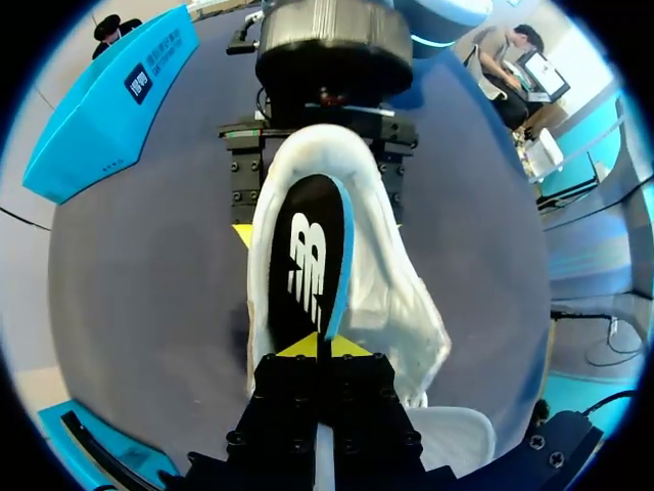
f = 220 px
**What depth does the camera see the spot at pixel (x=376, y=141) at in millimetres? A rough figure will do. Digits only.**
126

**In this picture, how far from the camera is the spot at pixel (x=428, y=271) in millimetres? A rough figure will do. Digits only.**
203

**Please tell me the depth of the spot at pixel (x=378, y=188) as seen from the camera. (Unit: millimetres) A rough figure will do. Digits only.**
108

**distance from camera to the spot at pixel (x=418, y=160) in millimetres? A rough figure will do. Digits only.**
225

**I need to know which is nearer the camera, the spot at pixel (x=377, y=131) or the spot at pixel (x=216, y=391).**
spot at pixel (x=377, y=131)

